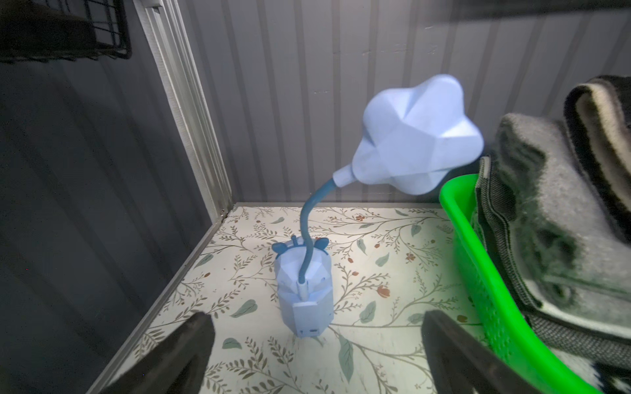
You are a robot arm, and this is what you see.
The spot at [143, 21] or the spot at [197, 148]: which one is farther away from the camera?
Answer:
The spot at [197, 148].
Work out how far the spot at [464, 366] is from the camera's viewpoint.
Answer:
6.9 centimeters.
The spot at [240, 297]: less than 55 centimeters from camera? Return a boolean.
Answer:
True
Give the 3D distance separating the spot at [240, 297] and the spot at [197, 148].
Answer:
26.9 centimeters.
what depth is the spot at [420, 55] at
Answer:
33.9 centimeters.
